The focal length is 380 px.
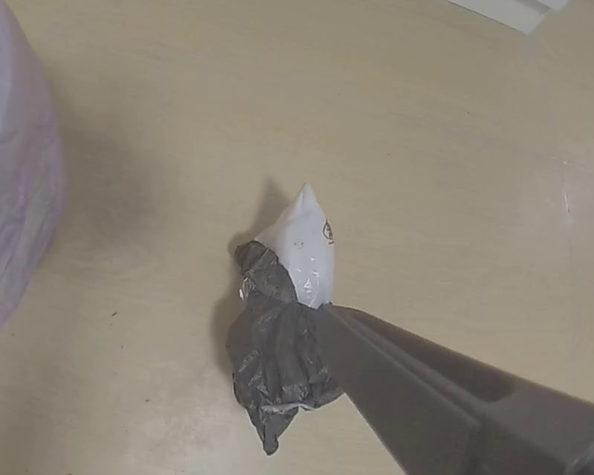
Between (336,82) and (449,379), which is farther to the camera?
(336,82)

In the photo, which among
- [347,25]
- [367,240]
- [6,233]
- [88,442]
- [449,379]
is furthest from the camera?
[347,25]

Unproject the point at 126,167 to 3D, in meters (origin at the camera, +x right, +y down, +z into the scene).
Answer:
(-0.176, -0.070, 0.377)

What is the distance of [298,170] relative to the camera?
1.466ft

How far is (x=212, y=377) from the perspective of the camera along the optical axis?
37.2cm

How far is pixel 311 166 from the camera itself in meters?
0.454

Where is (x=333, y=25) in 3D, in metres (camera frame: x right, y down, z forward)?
(0.070, -0.292, 0.520)

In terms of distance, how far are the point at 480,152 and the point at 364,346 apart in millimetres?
540

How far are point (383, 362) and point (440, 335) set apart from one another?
0.419m

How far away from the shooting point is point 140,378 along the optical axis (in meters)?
0.347

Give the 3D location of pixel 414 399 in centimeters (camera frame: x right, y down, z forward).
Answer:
(2.3, 3.0, 7.7)

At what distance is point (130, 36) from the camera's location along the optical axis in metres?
0.408

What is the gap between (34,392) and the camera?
0.306 meters

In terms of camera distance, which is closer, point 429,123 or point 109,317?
point 109,317

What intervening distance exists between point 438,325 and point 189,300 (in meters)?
0.281

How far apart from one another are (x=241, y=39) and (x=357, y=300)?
0.345 m

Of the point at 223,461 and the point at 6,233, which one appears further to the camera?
the point at 223,461

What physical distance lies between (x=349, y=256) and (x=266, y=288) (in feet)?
0.426

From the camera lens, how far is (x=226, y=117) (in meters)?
0.430

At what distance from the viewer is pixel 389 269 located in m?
0.462

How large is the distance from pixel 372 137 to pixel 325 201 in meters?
0.111

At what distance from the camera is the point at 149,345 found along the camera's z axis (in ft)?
1.166

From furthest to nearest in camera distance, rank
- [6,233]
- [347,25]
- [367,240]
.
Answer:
[347,25]
[367,240]
[6,233]
